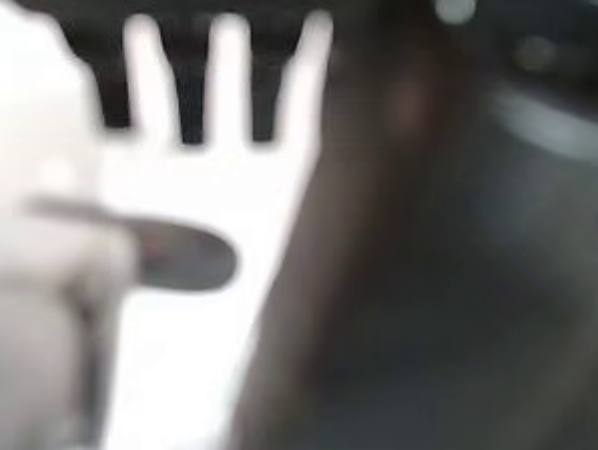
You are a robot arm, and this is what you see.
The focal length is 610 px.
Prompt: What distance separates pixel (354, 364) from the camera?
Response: 6.7 centimeters, roughly.

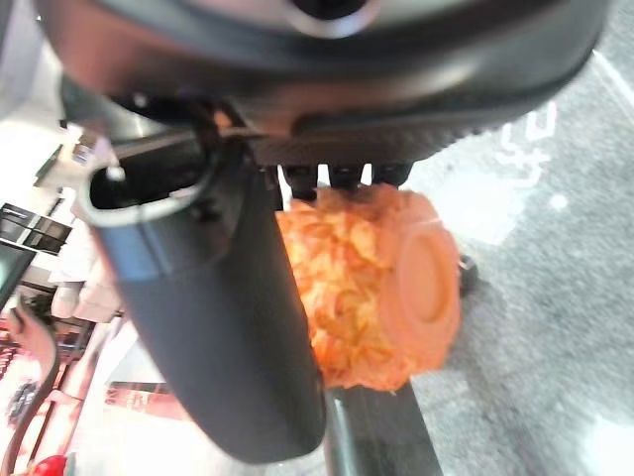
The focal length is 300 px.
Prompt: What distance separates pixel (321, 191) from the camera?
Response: 10.5 centimeters, roughly.

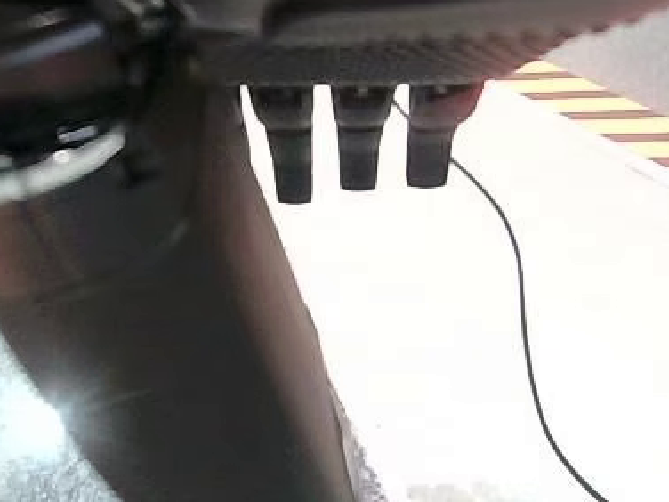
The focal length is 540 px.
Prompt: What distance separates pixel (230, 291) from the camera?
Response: 8.3 centimeters, roughly.

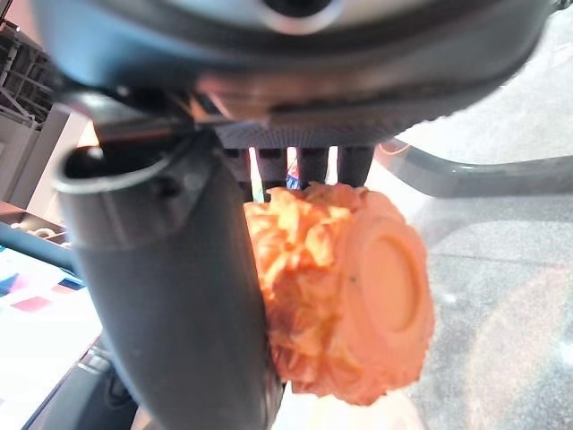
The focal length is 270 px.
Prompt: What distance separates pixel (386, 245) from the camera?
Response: 8.8 centimeters, roughly.

